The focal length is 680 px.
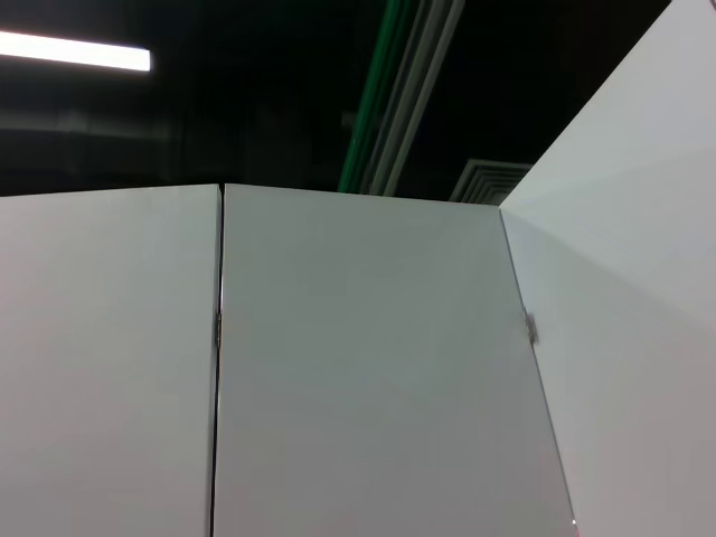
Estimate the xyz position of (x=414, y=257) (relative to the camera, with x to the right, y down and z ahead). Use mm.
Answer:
(67, -19, 923)

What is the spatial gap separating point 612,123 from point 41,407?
0.71 meters

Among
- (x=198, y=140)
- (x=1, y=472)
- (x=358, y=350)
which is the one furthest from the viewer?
(x=198, y=140)

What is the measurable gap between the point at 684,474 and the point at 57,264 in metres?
0.72

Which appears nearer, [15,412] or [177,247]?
[15,412]

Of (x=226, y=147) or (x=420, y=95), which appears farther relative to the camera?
(x=226, y=147)

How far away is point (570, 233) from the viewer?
84.9cm

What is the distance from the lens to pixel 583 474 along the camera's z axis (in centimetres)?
76.6

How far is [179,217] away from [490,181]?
99.88 inches

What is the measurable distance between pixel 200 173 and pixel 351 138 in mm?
789

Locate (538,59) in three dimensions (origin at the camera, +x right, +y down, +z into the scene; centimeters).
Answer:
(66.1, -81.0, 260.4)

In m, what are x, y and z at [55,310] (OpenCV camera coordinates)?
(-0.358, 0.045, 0.789)

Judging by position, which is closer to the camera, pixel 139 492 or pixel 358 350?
pixel 139 492

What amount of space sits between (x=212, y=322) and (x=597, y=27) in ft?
7.14

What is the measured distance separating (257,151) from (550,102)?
128.8 cm

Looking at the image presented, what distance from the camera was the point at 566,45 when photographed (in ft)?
8.34

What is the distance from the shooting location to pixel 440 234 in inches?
37.69

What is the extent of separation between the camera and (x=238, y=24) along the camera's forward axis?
264.3 cm

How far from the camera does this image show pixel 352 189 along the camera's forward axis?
3.00m

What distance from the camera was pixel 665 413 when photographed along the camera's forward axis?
0.67m

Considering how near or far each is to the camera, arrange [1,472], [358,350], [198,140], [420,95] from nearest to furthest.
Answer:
1. [1,472]
2. [358,350]
3. [420,95]
4. [198,140]

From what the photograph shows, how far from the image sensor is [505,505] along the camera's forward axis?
0.75 metres

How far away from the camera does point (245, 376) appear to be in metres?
0.78
